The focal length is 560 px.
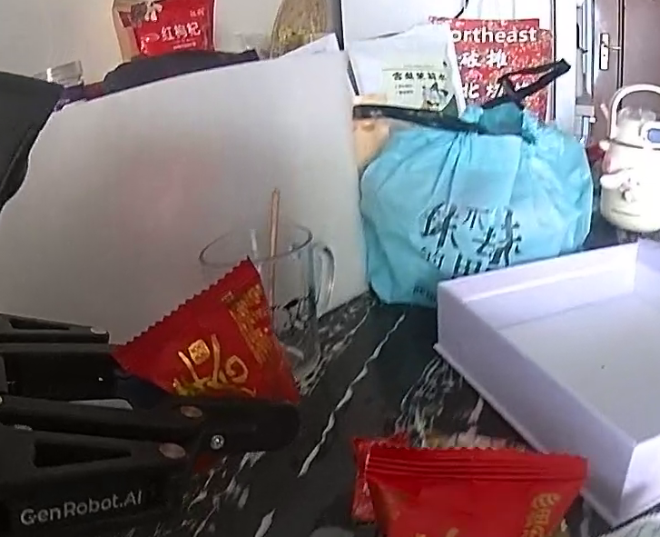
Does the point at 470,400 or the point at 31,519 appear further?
the point at 470,400

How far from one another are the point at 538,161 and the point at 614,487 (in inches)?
12.02

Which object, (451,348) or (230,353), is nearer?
(230,353)

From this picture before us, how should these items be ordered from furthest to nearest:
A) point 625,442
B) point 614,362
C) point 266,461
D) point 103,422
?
point 614,362 > point 266,461 > point 625,442 > point 103,422

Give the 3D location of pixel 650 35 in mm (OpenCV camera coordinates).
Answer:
(2130, -1810, 3300)

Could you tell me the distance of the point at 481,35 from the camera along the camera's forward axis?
1.041m

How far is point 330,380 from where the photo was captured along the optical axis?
1.437 feet

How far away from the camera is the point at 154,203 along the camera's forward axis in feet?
1.364

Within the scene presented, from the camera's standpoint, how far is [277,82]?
45.8 cm

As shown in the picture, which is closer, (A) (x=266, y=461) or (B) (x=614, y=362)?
(A) (x=266, y=461)

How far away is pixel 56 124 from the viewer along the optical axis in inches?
14.15

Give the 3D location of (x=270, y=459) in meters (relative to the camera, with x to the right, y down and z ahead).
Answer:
(-0.043, 0.126, 0.361)

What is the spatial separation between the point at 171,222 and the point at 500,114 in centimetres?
30.0

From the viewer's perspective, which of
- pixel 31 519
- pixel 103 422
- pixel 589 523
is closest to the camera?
pixel 31 519

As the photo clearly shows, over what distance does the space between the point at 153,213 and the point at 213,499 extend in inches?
8.46

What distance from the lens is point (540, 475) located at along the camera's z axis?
10.7 centimetres

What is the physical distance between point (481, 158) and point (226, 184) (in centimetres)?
20.9

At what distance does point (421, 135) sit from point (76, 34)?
0.449 m

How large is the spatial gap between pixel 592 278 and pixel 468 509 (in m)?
0.431

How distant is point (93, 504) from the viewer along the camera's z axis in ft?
0.375

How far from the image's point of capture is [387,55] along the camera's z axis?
0.897 metres

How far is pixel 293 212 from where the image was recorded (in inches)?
19.41

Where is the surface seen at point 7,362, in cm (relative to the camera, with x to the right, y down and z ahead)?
(-10.8, 2.4, 16.2)
